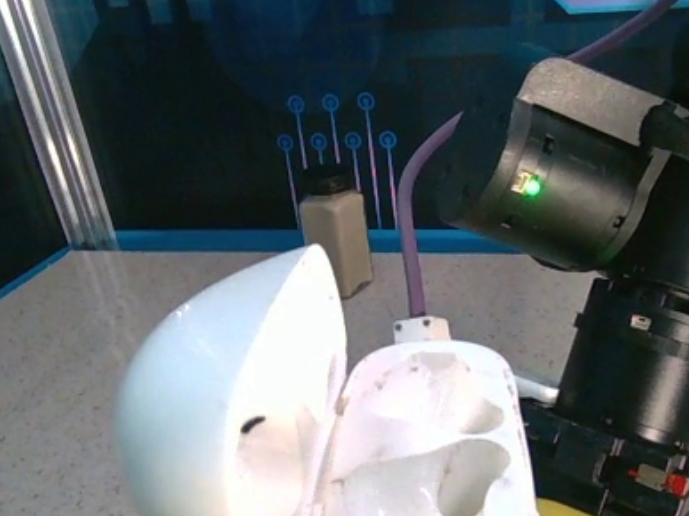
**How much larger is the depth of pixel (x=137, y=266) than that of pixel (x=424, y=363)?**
0.640 m.

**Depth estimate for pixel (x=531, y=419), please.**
0.237 m from the camera.

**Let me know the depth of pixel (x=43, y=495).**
0.418 m, roughly.

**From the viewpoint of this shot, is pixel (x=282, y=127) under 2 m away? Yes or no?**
yes

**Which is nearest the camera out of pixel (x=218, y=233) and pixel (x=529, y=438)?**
Pixel (x=529, y=438) is the nearer one.

